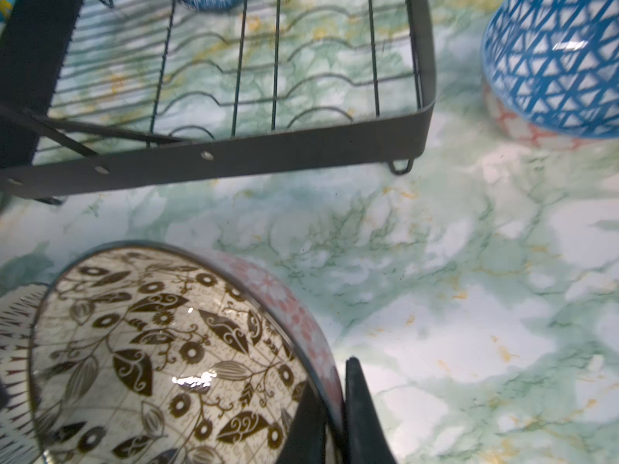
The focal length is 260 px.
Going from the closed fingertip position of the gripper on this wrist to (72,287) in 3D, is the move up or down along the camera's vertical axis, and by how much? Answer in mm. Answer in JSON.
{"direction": "up", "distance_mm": 31}

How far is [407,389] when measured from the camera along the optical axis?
0.560 ft

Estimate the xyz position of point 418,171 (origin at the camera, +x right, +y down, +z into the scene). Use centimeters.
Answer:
(8.8, -4.6, 20.4)

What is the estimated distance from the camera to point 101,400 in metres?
0.115

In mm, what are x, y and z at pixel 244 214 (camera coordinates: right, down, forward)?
(-56, -15, 232)

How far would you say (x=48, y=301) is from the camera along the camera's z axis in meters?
0.093

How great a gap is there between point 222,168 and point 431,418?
0.219m

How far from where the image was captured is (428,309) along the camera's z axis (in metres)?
0.179

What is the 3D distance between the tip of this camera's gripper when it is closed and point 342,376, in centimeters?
9.3

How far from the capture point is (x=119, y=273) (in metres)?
0.098

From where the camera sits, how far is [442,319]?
0.175m

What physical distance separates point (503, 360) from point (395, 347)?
0.220ft

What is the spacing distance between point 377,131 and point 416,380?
6.05 inches

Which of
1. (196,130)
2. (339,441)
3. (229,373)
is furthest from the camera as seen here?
(196,130)

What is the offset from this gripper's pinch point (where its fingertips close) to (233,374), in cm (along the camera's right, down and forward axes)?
(-4.4, 1.7, 3.7)

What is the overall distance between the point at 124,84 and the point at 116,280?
11.96 inches

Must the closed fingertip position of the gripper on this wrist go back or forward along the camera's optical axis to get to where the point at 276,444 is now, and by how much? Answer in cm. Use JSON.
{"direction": "back", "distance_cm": 3.4}

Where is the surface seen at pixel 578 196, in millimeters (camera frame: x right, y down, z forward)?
(191, -24, 172)

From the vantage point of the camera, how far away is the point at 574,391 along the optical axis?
148 millimetres

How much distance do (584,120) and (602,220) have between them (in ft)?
0.236

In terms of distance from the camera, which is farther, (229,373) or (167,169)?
(167,169)

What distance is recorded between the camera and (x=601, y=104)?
0.176 metres

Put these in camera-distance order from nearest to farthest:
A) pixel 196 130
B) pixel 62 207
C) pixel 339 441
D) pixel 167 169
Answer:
pixel 339 441
pixel 167 169
pixel 196 130
pixel 62 207

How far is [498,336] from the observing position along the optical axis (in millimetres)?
165

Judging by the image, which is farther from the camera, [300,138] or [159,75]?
[159,75]

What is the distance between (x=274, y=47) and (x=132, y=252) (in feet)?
0.817

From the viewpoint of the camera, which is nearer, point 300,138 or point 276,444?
point 276,444
